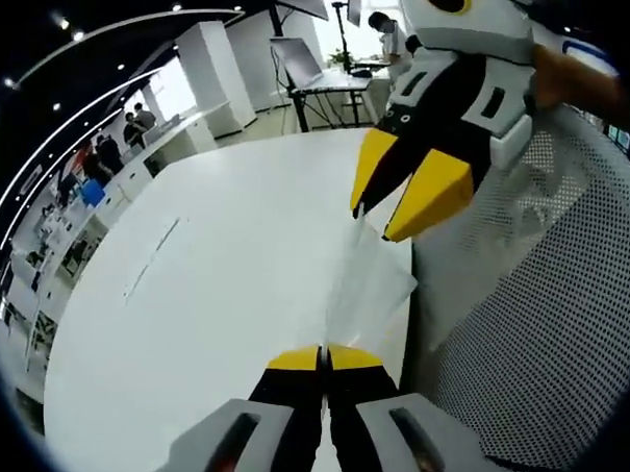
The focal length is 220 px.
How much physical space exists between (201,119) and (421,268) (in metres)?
3.574

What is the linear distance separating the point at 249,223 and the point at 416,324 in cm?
35.8

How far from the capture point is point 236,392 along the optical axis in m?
0.218

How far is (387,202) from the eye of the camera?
0.390 meters

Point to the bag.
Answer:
(367,283)

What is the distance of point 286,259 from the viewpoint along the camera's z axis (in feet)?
1.156

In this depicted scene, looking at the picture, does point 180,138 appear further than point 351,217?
Yes

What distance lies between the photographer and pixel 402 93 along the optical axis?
0.334ft

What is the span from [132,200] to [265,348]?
8.075 feet

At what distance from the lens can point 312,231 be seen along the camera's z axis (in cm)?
38.2

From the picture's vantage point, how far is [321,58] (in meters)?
3.006

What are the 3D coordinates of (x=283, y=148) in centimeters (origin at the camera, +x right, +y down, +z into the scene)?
(-10.2, -28.5, 67.4)

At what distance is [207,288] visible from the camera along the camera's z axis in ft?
1.140

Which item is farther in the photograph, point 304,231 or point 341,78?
point 341,78

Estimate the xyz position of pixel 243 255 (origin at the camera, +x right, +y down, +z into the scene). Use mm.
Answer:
(-129, 35, 382)

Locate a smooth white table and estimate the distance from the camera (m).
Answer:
[219,294], 0.333 m

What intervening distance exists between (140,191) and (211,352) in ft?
8.055

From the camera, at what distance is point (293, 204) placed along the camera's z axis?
1.469 feet
